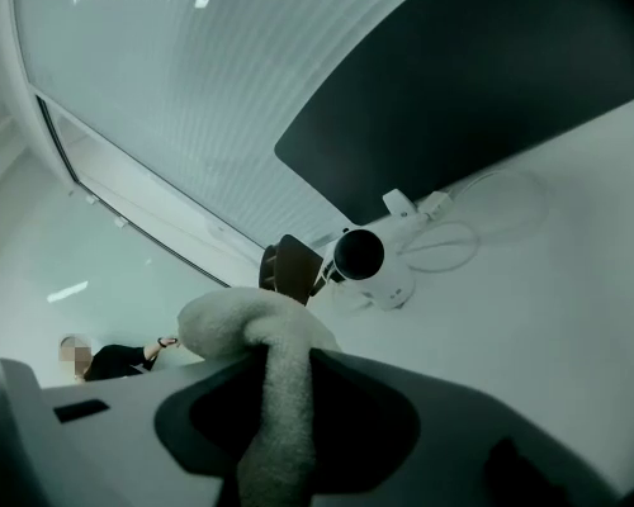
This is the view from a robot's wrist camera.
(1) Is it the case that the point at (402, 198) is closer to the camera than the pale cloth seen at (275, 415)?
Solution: no
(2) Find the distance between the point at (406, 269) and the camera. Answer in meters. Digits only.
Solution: 0.249
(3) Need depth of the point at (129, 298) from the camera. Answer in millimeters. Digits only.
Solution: 951
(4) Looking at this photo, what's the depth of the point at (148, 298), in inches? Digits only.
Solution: 40.8
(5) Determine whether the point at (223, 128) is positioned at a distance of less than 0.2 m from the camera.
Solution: no
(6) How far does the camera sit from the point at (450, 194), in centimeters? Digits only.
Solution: 27.7
